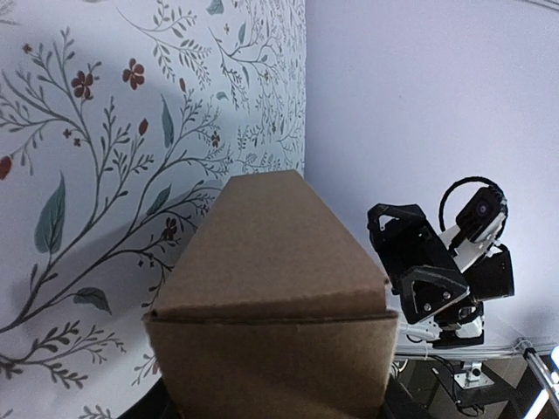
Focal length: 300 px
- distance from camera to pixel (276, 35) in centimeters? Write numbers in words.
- thirty-eight centimetres
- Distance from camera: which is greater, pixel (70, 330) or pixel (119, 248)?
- pixel (119, 248)
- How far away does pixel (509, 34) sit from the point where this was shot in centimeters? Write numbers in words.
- fifty-two centimetres
